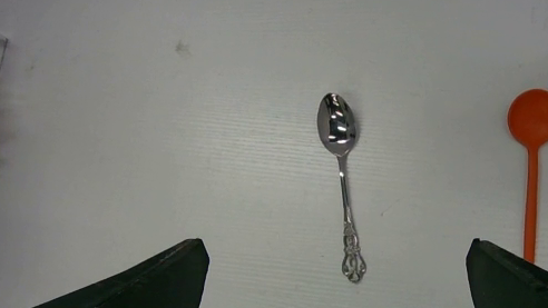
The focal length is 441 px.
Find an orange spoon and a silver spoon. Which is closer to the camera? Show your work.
Orange spoon: at (531, 163), depth ≈ 34.8 cm
Silver spoon: at (341, 163), depth ≈ 38.9 cm
Depths: 34.8 < 38.9
Answer: orange spoon
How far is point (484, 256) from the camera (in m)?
0.132
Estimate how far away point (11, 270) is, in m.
0.454
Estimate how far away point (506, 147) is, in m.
0.359
